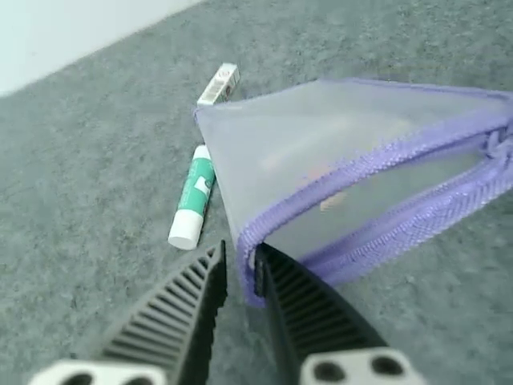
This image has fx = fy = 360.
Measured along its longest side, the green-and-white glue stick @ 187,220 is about 8.0 cm.
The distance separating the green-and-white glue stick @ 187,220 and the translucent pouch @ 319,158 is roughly 10.3 cm.
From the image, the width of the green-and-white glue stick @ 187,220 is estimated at 1.8 cm.
